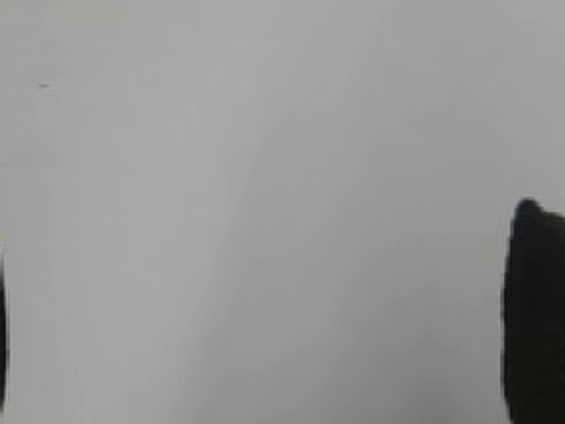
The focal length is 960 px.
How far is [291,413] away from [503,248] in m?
0.103

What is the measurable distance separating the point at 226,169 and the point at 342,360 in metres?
0.087

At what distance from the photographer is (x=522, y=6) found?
43.3 cm

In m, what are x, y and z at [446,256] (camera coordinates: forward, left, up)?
(0.371, -0.062, -0.016)

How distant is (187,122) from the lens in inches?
15.40

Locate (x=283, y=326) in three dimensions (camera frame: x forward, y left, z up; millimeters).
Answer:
(353, 0, -40)

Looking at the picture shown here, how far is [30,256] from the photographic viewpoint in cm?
36.0

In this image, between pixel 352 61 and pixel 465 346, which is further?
pixel 352 61

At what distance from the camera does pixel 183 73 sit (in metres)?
0.403

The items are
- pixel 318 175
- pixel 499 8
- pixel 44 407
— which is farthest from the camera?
pixel 499 8

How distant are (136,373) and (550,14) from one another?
0.794 ft

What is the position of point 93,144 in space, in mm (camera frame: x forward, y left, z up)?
(384, 76, 27)

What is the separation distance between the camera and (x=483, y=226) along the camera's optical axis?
378 mm

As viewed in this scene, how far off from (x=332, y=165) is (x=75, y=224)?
0.103m

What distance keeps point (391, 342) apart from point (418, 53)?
132 mm

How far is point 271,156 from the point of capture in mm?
386

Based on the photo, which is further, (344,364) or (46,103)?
(46,103)

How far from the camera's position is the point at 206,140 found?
1.272 feet

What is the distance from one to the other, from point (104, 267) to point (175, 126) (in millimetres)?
67

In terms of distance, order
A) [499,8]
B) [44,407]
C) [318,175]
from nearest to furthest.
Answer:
1. [44,407]
2. [318,175]
3. [499,8]

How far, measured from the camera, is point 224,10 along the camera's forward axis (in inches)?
16.55

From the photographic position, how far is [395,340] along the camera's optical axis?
353mm

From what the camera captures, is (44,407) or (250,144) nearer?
(44,407)
